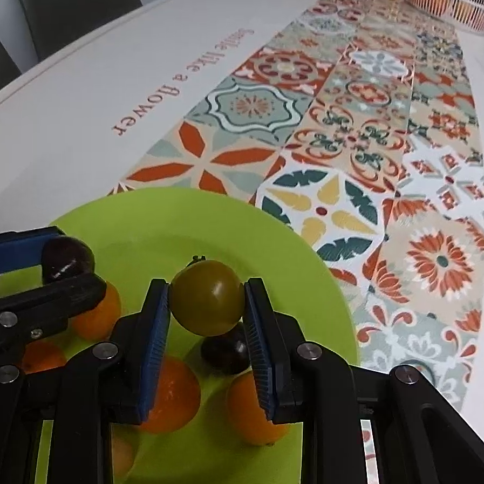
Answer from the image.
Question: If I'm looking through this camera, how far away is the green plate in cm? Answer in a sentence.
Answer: The green plate lies at roughly 11.9 cm from the camera.

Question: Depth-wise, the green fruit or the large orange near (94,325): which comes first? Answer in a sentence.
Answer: The green fruit and the large orange near (94,325) differ in depth, and the closer of them is the green fruit.

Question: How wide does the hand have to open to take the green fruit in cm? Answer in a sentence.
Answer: Side to side, the width of the green fruit is about 2.7 cm.

